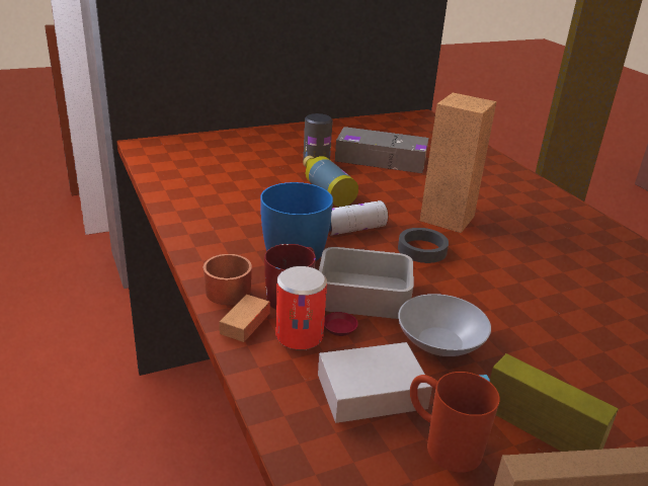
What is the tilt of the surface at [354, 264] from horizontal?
Approx. 90 deg
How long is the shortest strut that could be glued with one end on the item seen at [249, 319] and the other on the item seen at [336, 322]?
Approx. 3.6 inches
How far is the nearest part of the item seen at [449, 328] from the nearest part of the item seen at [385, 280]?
Approx. 0.3 inches
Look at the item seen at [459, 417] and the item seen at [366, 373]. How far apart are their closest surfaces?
Approx. 0.3 inches
